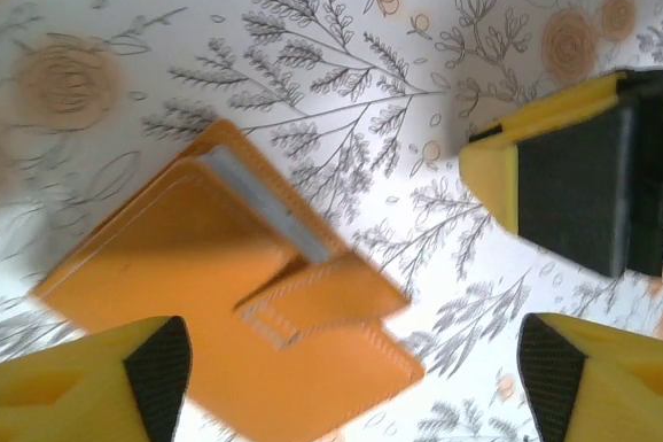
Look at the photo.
Input: Does the end effector need a leftward or rightward shift to align with the orange stitched cover at pixel <257, 331>? Answer in JSON.
Output: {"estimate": "left"}
Input: The orange stitched cover at pixel <257, 331> — how far ahead of the fingertips along the approach axis (cm)? Answer in JSON.
Output: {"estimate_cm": 4.1}
